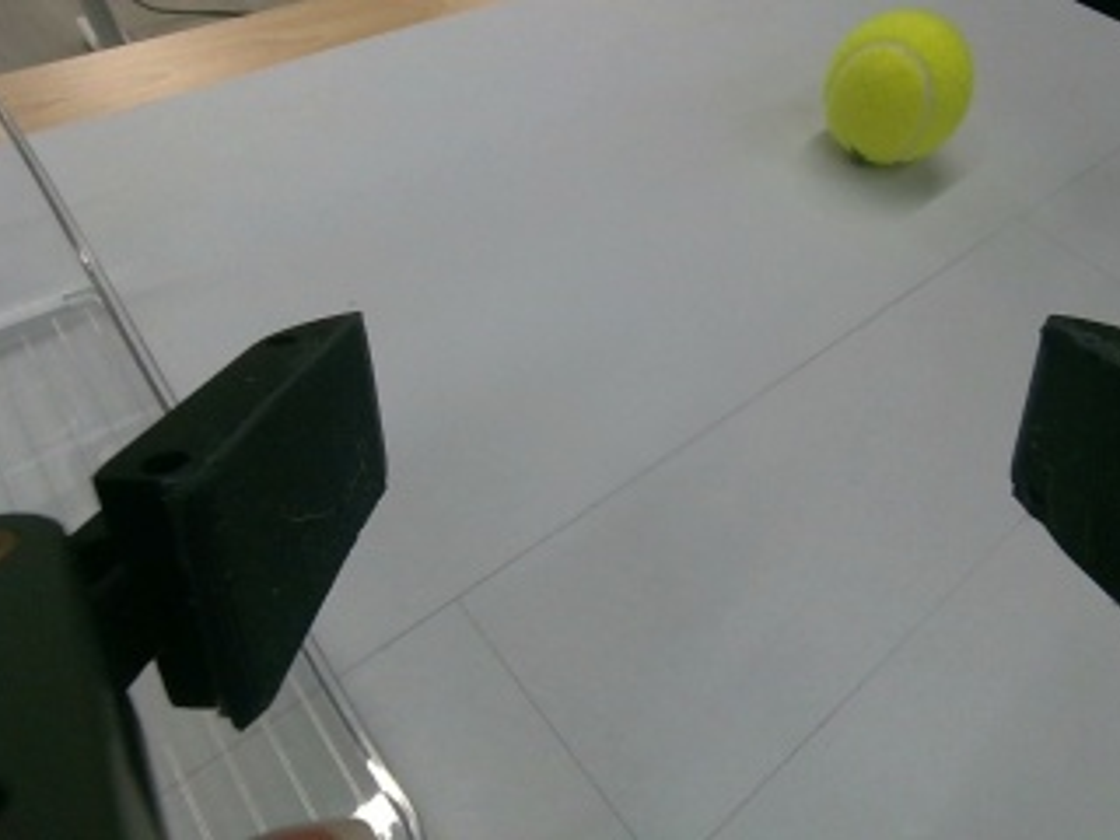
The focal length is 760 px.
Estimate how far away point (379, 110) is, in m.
0.363
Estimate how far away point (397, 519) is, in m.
0.231
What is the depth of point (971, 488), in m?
0.260
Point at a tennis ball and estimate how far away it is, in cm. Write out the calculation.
Pixel: (901, 78)
Edges: (827, 87), (971, 87)
Apparent size = 971 - 827 = 144 px
Real size ~ 6.2 cm
Distance from the camera = focal length * real size / apparent size = 760 * 6.2 / 144 = 32.7 cm
